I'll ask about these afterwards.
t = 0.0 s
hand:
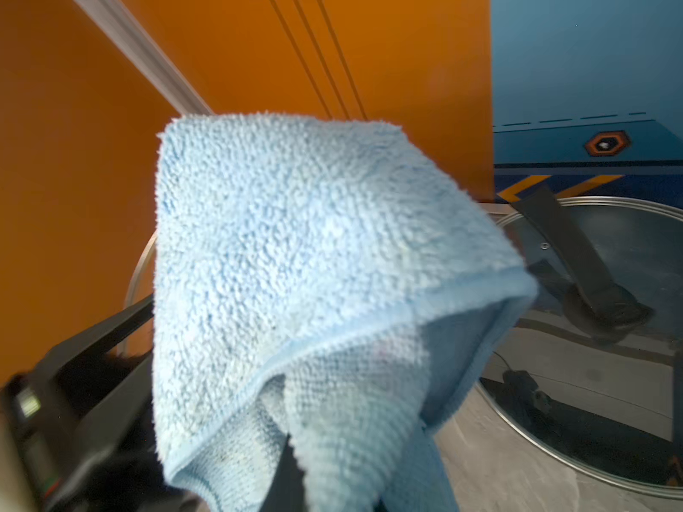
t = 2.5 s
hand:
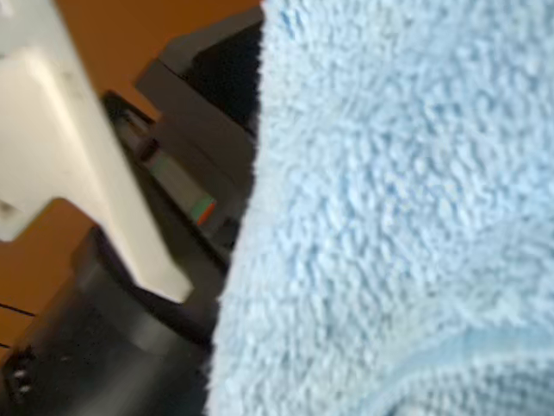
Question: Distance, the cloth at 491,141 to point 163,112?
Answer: 105 mm

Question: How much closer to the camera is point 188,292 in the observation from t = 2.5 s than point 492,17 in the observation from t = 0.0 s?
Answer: 213 mm

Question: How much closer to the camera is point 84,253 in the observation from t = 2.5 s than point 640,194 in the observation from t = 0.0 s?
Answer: 312 mm

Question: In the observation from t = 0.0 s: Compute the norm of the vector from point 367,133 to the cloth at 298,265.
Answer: 35 mm

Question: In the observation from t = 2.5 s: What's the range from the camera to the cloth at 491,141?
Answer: 59 mm

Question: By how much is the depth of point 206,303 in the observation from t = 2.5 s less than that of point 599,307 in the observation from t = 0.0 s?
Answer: 183 mm

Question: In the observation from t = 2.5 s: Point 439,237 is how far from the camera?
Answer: 63 mm

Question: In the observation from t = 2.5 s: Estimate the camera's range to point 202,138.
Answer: 139 mm

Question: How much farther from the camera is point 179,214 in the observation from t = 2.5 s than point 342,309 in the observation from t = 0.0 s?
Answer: 76 mm

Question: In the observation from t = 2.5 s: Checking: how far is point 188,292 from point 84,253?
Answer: 34 mm

